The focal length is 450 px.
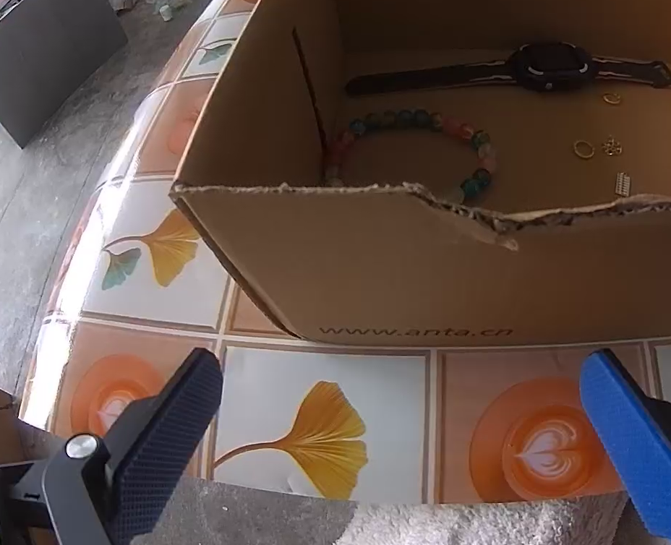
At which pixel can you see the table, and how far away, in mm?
(324, 434), 180 mm

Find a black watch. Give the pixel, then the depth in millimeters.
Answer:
(546, 69), 242 millimeters

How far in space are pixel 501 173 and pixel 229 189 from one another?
0.17 meters

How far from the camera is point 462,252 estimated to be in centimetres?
11.1

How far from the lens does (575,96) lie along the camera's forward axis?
0.801 feet

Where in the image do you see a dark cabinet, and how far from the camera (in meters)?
(42,50), 1.048 meters

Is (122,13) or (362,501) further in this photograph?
(122,13)

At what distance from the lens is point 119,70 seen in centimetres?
123.5

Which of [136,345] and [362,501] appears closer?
[362,501]

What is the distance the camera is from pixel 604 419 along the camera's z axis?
8.7 centimetres

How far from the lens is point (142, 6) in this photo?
57.62 inches

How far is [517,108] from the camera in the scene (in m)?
0.25

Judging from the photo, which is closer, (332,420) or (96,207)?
(332,420)

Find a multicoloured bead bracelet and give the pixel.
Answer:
(416, 121)

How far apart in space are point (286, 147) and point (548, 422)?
0.16m

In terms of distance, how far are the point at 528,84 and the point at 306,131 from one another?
152 mm

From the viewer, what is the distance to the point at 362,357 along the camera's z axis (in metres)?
0.19

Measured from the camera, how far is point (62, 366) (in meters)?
0.22

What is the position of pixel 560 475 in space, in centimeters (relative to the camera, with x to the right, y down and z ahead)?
(8.8, 8.5, 15.2)

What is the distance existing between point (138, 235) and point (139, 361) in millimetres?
78

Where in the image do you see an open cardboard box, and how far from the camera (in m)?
(395, 275), 0.128 m

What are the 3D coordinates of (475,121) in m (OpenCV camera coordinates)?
(0.083, -0.091, 0.248)
